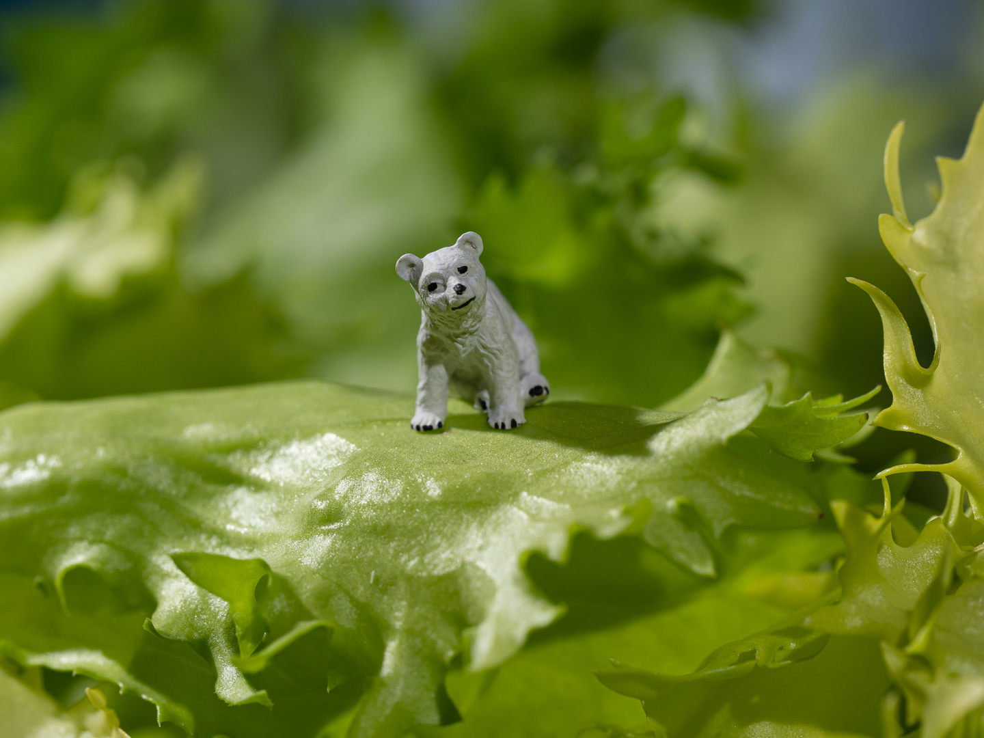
| spatial distance the miniature polar bear figurine seen at (x=469, y=339) to the surface at (x=237, y=450) (centimetres) | 3.3 |
| spatial distance the surface at (x=14, y=465) to the surface at (x=732, y=485) (centimetres) | 9.2 |
| further back: the surface at (x=732, y=485) or the surface at (x=14, y=465) | surface at (x=14, y=465) |
| the surface at (x=237, y=450) depth estimate (centimetres) | 16.5 |
